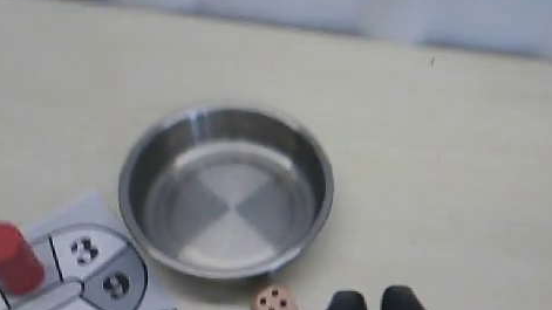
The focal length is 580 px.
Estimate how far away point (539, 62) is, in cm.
70.5
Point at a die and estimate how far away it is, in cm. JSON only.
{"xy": [274, 308], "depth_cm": 45.7}
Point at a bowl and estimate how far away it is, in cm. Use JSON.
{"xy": [227, 185], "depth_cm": 54.9}
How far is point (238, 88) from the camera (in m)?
0.621
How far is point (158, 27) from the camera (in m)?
0.658
